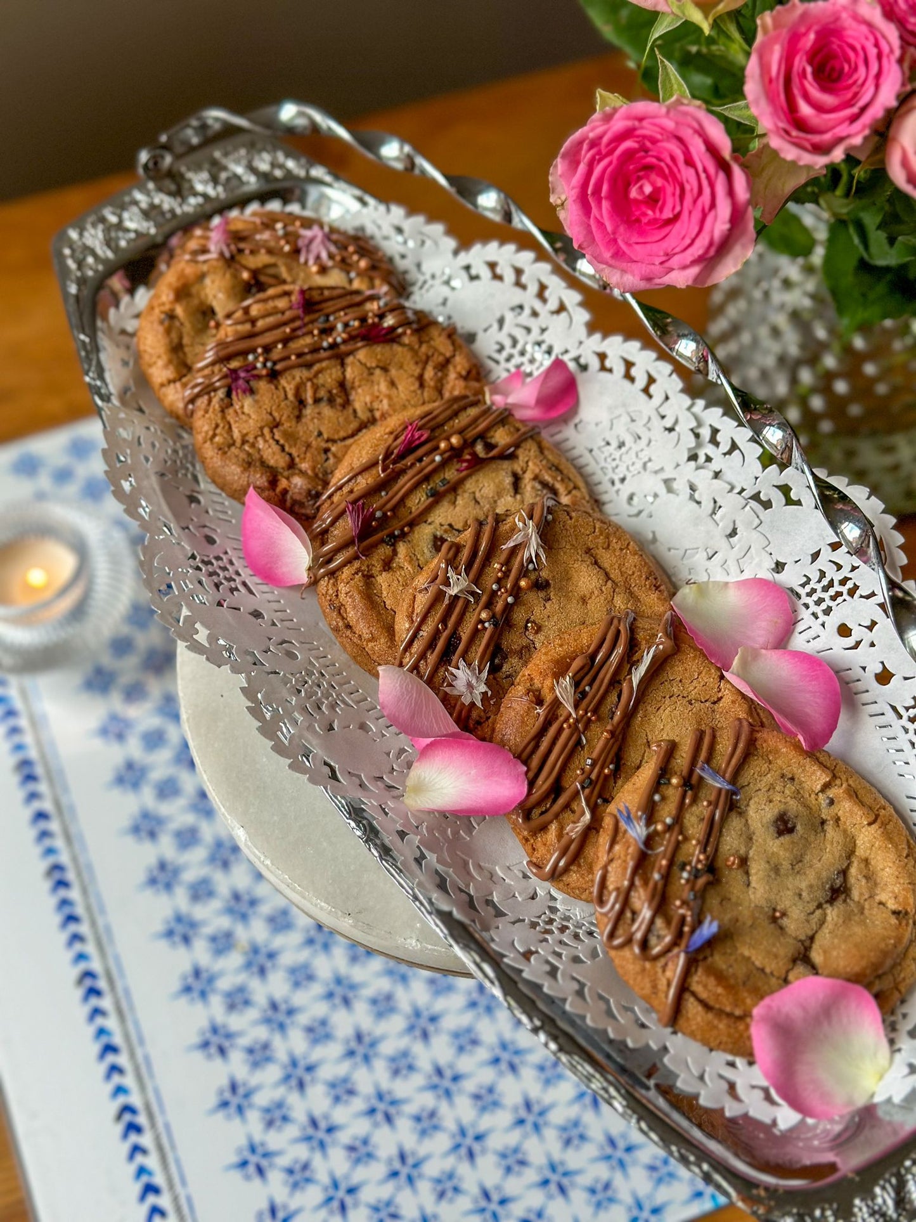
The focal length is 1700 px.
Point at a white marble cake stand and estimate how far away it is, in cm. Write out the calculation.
Pixel: (296, 825)
Endpoints: (179, 647), (462, 974)
Apparent span = sqrt((462 - 179)^2 + (974 - 647)^2) = 432 px
Actual span ≈ 13.6 cm
Depth = focal length * actual span / apparent span = 1700 * 13.6 / 432 = 53.5 cm
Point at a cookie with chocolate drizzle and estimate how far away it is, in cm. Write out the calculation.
Pixel: (312, 385)
Endpoints: (194, 441), (453, 329)
Apparent span = sqrt((453 - 194)^2 + (441 - 329)^2) = 282 px
Actual span ≈ 9.4 cm
Depth = focal length * actual span / apparent span = 1700 * 9.4 / 282 = 56.7 cm
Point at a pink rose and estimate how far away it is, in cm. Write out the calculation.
Pixel: (653, 196)
Endpoints: (568, 139), (747, 257)
Apparent span = sqrt((747 - 568)^2 + (257 - 139)^2) = 214 px
Actual span ≈ 5.6 cm
Depth = focal length * actual span / apparent span = 1700 * 5.6 / 214 = 44.5 cm
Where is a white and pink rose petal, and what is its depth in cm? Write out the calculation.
Pixel: (821, 1045)
Endpoints: (783, 988), (860, 1106)
Apparent span = sqrt((860 - 783)^2 + (1106 - 988)^2) = 141 px
Actual span ≈ 3.8 cm
Depth = focal length * actual span / apparent span = 1700 * 3.8 / 141 = 45.8 cm
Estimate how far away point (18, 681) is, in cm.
72.5
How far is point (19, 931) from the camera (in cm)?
66.9
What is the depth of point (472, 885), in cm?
49.5
